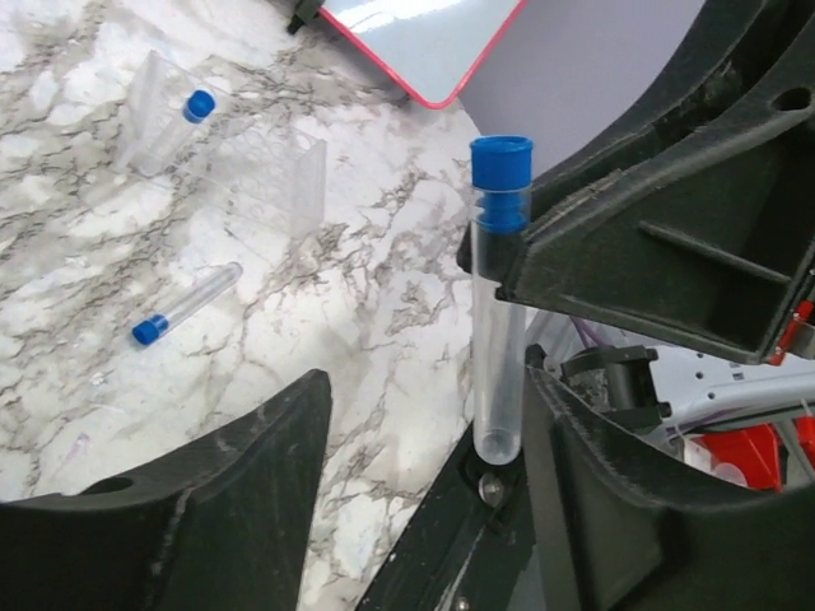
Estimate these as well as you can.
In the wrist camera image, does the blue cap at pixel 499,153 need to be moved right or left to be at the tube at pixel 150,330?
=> left
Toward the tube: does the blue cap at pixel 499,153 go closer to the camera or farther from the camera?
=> farther
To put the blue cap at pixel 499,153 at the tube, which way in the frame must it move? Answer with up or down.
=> down
